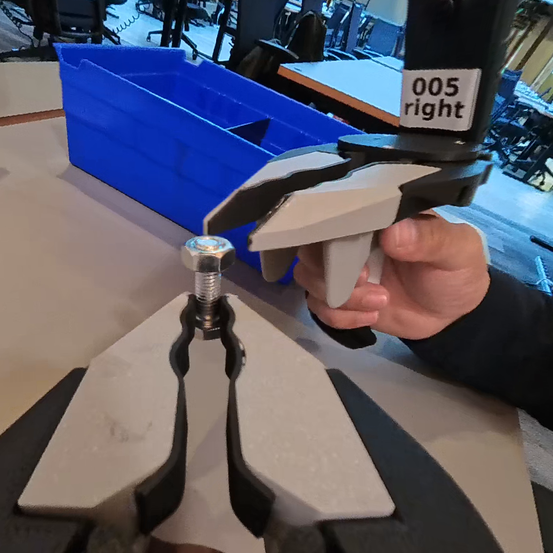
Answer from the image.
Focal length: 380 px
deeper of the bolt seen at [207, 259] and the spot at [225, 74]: the spot at [225, 74]
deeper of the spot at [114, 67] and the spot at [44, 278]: the spot at [114, 67]
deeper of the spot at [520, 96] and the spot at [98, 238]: the spot at [520, 96]
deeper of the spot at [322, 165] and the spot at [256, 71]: the spot at [256, 71]
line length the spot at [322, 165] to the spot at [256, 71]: 90 inches
